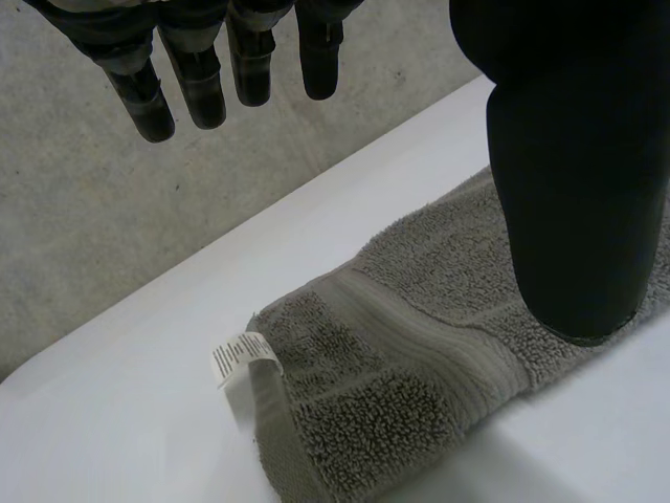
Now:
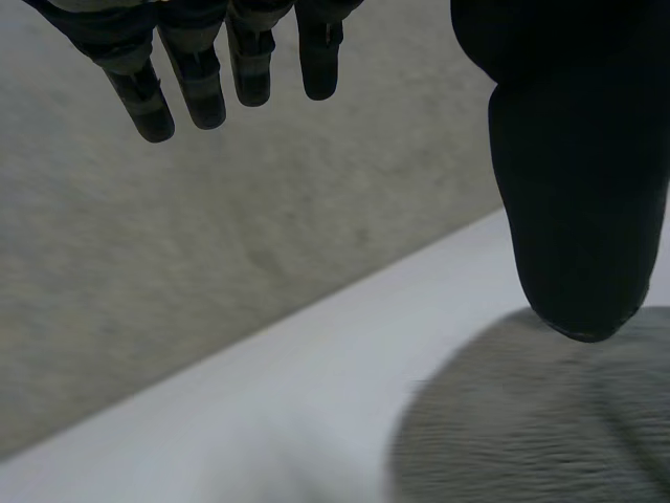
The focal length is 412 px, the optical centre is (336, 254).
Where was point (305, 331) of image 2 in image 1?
[356, 169]
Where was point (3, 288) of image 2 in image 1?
[81, 154]
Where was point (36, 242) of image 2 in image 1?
[97, 107]
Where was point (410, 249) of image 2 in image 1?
[450, 88]
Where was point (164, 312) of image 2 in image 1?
[223, 167]
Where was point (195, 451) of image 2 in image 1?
[279, 260]
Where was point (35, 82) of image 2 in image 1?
out of view
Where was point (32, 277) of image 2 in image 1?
[103, 141]
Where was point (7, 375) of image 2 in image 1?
[104, 231]
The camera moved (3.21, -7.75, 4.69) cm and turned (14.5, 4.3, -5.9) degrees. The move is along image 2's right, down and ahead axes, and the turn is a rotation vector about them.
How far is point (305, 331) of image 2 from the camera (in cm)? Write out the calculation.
Same point in image 1: (356, 169)
Lens distortion: small
Corrected for the turn = (356, 169) rotated by (-14.5, -4.3, 5.9) degrees = (328, 275)
Shift in y = 275 − 331 = -56 px
Pixels from centre = 275 − 254 = 21 px
Depth = (focal length × move down − pixels from centre × move ahead) / shift = (412 × (-7.75) − 21 × 4.69) / (-56) = (-3193 − 98.49) / (-56) = -3291.49 / (-56) = 58.8 cm
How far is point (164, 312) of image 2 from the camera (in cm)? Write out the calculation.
Same point in image 1: (223, 167)
Lens distortion: small
Corrected for the turn = (223, 167) rotated by (-14.5, -4.3, 5.9) degrees = (196, 259)
Shift in y = 259 − 312 = -53 px
Pixels from centre = 259 − 254 = 5 px
Depth = (focal length × move down − pixels from centre × move ahead) / shift = (412 × (-7.75) − 5 × 4.69) / (-53) = (-3193 − 23.45) / (-53) = -3216.45 / (-53) = 60.7 cm
